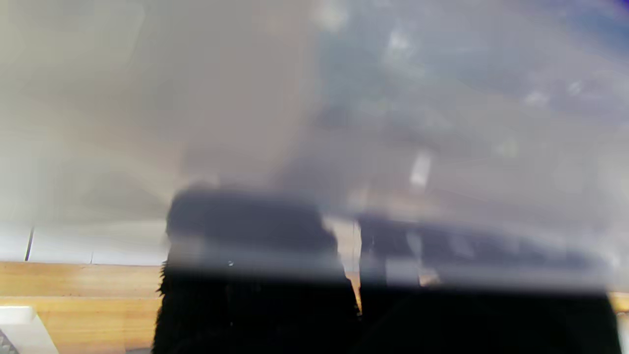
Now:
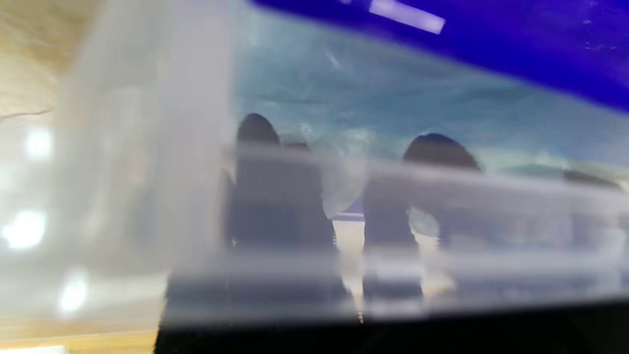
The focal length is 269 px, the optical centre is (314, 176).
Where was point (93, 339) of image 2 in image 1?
[63, 302]
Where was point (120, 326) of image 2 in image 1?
[92, 290]
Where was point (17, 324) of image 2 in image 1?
out of view
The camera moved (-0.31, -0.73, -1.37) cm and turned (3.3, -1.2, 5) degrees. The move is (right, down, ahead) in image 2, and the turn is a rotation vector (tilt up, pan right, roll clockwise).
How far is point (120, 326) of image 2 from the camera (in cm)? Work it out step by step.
In image 1: (92, 290)
Lens distortion: small
Corrected for the turn = (92, 290) rotated by (-3.3, 1.2, -5) degrees = (107, 326)
Shift in x = 107 − 120 = -13 px
Pixels from centre = 107 − 314 = -207 px
Depth = (focal length × move right − pixels from centre × move ahead) / shift = (269 × (-0.31) − (-207) × (-1.37)) / (-13) = (-83.39 − 283.59) / (-13) = -366.98 / (-13) = 28.2 cm
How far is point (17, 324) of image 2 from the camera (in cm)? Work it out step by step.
In image 1: out of view, so can't triangulate
Estimated depth ≈ 24.3 cm
